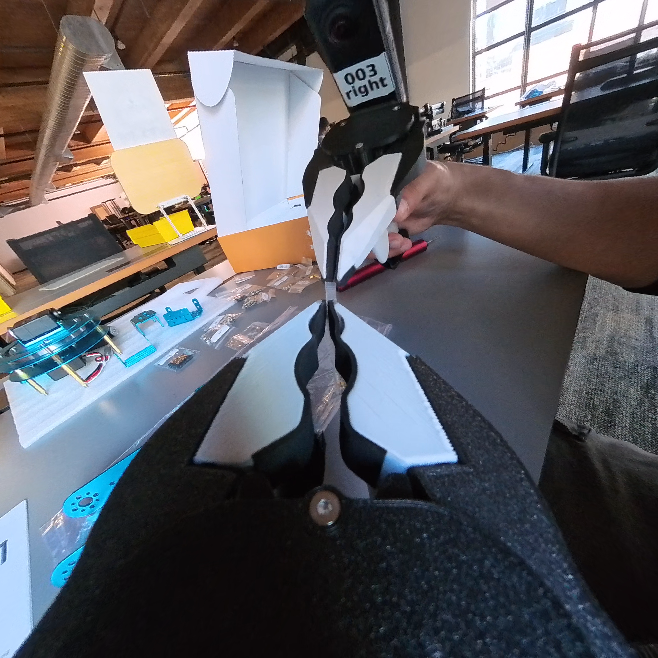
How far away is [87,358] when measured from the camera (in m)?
0.434

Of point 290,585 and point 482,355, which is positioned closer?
point 290,585

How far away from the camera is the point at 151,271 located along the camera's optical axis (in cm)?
125.9

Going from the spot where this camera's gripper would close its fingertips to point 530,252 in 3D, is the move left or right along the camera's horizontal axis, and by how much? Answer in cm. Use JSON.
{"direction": "right", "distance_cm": 21.2}

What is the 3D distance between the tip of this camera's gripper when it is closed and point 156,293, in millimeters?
1928

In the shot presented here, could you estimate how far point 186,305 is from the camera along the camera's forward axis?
19.98 inches

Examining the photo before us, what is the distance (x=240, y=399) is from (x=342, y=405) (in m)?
0.029

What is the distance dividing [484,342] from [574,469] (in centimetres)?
16.3

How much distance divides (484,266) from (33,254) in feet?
7.312

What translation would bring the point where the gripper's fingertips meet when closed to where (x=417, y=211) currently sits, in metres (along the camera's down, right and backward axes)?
(-0.095, 0.083, -0.106)

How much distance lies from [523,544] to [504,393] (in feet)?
0.580

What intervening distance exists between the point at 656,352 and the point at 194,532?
5.040 ft

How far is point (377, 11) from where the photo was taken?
16.2 cm

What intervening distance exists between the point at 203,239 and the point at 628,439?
170.8 cm

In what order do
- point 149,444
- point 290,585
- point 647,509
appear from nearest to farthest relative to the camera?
point 290,585, point 149,444, point 647,509

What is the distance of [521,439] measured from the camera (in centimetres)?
17.2

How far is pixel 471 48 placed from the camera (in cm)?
458.1

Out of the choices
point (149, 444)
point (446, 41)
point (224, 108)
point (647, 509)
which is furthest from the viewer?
point (446, 41)

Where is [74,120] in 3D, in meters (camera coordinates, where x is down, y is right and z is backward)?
(-3.512, -4.279, -4.642)

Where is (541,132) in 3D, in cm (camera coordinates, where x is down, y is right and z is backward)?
(-279.9, 302.8, -393.1)

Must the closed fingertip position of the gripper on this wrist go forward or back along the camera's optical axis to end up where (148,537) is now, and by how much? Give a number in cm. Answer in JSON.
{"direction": "back", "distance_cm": 10.2}

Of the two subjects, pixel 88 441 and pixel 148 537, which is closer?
pixel 148 537

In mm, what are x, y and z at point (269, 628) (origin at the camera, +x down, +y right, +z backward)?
(42, -8, -38)

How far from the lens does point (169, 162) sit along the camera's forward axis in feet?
3.923

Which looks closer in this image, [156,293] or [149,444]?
[149,444]

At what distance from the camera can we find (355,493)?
0.173 meters

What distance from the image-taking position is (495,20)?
14.171 feet
